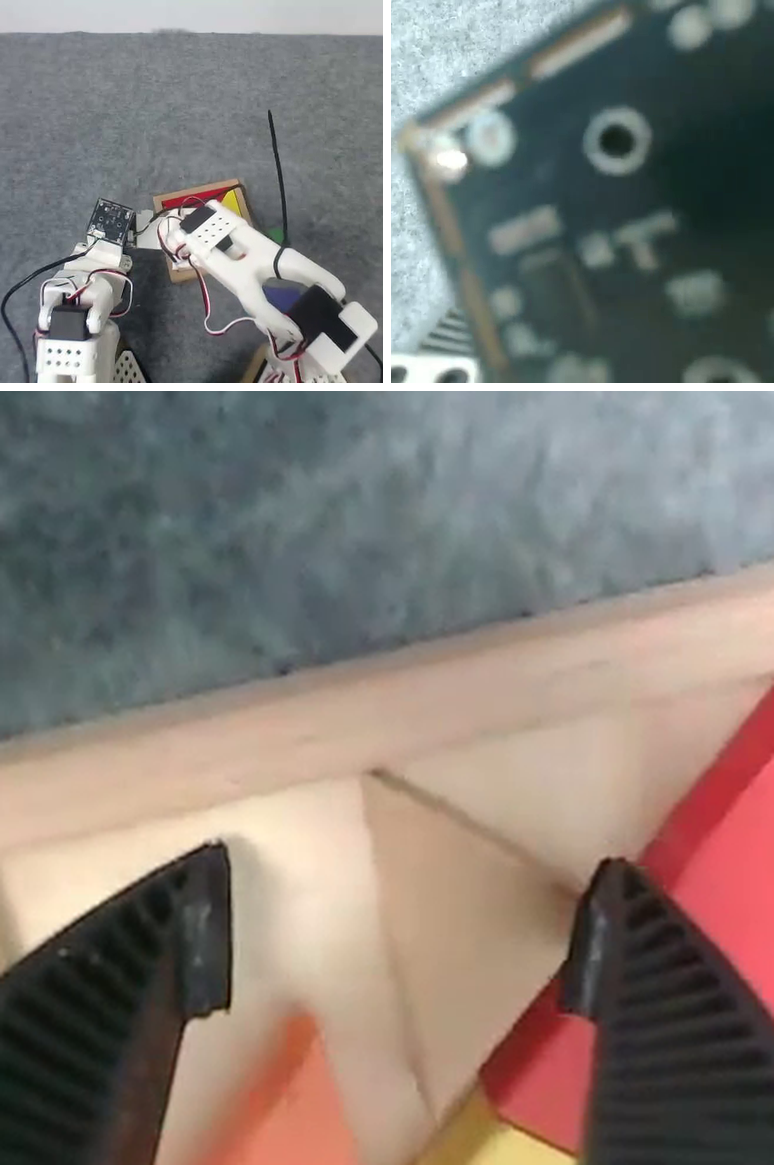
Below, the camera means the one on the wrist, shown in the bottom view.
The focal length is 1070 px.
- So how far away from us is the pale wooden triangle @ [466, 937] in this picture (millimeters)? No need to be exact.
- 134 mm
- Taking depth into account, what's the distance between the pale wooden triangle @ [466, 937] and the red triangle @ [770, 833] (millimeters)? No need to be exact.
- 38 mm
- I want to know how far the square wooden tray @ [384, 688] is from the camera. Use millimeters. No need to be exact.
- 116 mm
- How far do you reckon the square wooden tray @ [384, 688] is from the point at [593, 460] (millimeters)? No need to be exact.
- 33 mm
